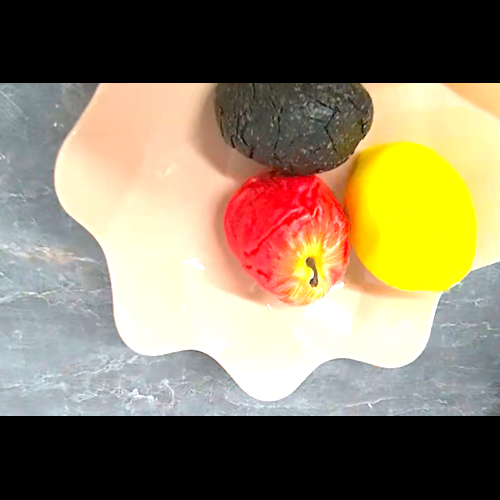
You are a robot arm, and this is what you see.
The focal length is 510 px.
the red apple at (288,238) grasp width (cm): 6.2
